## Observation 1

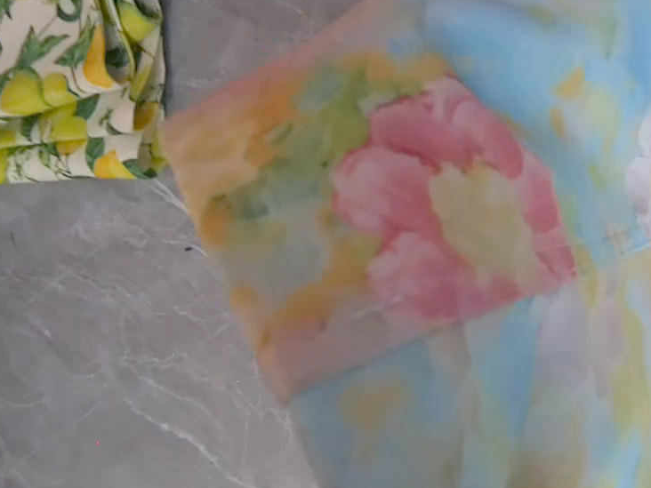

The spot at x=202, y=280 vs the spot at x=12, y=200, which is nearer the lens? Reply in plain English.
The spot at x=202, y=280 is nearer.
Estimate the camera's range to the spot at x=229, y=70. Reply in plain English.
Approximately 259 millimeters.
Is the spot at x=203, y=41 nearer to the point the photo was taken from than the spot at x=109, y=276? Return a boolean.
True
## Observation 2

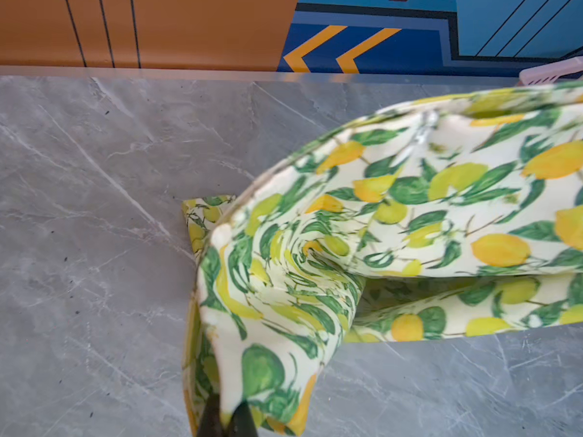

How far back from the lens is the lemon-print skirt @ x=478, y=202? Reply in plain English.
About 149 millimeters from the camera.
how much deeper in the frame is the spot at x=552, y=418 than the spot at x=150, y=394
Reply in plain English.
Depth difference is 115 millimeters.
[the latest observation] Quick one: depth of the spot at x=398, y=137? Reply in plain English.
About 126 millimeters from the camera.
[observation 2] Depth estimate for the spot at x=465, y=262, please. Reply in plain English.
The depth is 165 millimeters.
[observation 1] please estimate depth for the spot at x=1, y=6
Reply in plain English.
286 millimeters, roughly.
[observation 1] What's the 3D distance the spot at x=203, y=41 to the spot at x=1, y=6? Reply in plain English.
About 87 millimeters apart.
